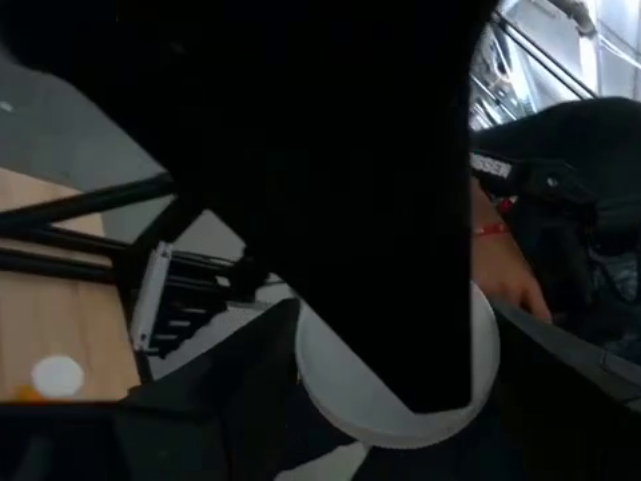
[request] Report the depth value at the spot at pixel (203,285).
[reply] That's 78.8cm.
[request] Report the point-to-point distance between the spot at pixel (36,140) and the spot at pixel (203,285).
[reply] Roughly 166.4cm.
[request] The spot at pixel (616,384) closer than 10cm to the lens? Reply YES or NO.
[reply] YES.
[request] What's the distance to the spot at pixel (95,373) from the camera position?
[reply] 55.0cm from the camera.
